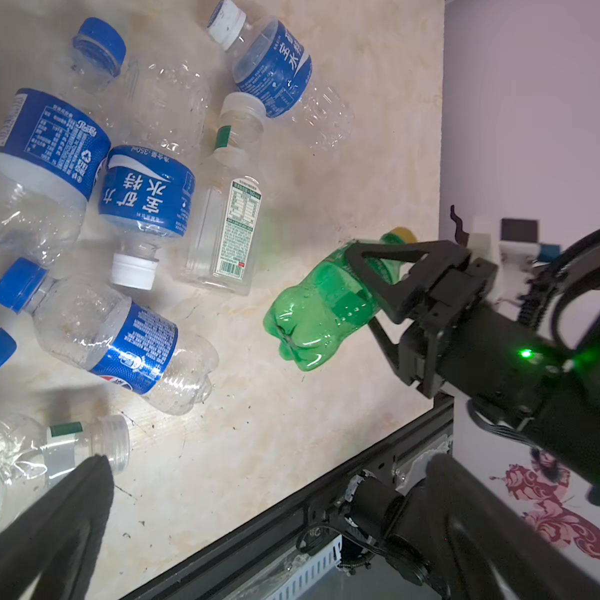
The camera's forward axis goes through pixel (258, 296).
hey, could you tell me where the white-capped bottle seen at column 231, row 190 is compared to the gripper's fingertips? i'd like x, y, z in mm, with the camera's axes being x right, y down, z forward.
[-26, -122, 174]
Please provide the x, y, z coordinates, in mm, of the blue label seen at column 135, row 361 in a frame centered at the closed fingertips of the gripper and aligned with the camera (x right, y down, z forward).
[-89, -2, 137]
